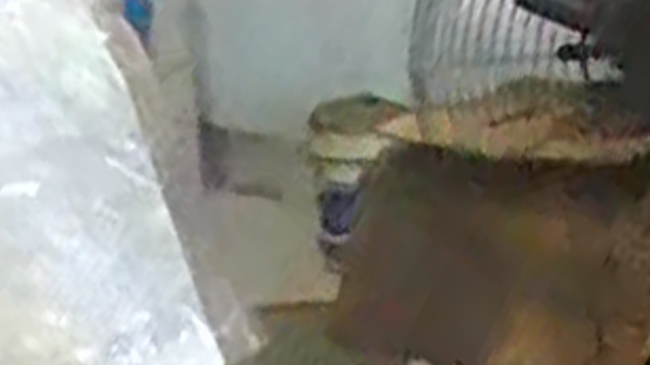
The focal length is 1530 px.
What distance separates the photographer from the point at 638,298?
69.42 inches

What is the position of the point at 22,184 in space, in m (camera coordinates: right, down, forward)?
(-0.179, 0.001, 0.908)

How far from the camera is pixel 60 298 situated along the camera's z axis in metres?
0.914

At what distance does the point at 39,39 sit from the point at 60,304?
166mm

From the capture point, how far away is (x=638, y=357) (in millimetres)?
1861

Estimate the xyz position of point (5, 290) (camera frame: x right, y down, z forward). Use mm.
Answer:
(-185, 62, 894)

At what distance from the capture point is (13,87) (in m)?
0.926

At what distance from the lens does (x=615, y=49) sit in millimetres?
1621

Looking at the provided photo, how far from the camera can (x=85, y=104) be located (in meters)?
0.947

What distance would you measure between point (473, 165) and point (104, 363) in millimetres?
1190

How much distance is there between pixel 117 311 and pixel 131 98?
0.137 m

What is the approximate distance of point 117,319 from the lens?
93.8cm

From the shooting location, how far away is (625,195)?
188.7 cm

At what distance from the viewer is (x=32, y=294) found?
90.4 cm

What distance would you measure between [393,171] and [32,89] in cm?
136.2

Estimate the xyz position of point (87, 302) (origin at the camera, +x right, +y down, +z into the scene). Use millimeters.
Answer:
(-142, 72, 925)

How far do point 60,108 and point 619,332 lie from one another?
41.49 inches

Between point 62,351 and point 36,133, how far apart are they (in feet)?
0.428
